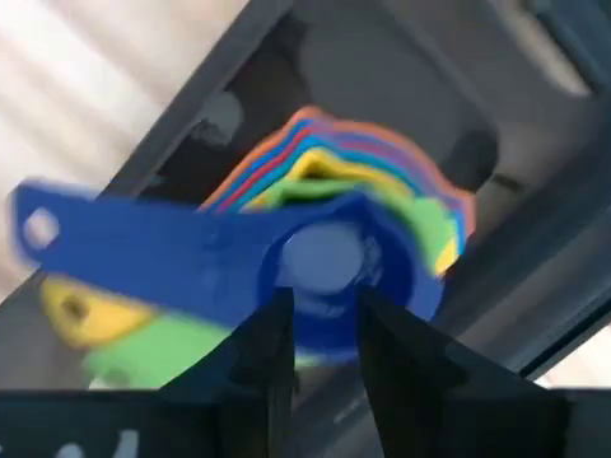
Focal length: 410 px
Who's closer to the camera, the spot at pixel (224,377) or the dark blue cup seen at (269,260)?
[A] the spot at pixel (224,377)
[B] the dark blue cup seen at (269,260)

[A] the spot at pixel (224,377)

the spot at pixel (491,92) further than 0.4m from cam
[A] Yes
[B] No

[B] No

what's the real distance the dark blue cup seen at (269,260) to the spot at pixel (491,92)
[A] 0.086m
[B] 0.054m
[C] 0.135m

[C] 0.135m

